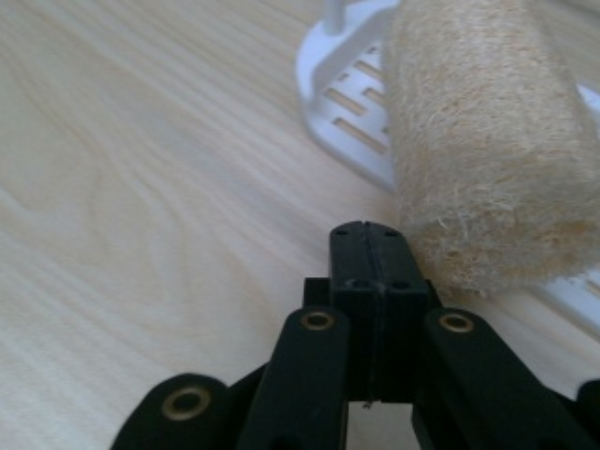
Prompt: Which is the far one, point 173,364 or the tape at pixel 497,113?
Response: I can't find the tape in this picture.

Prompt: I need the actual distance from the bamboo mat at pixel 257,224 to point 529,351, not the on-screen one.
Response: I can't see the bamboo mat here.

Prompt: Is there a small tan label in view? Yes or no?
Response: No

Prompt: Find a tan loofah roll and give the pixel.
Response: 495,141

